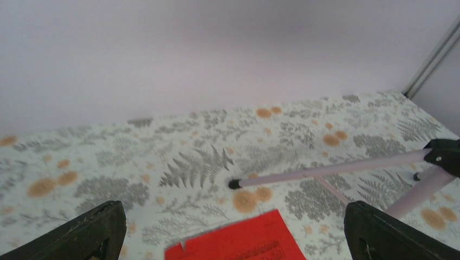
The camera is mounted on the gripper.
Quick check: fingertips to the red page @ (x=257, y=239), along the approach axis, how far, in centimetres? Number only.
20.1
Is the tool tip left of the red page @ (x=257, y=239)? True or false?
True
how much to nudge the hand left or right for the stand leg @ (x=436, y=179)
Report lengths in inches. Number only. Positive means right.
8.7
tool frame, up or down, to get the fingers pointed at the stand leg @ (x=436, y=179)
down
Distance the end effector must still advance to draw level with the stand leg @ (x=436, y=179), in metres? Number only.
0.138
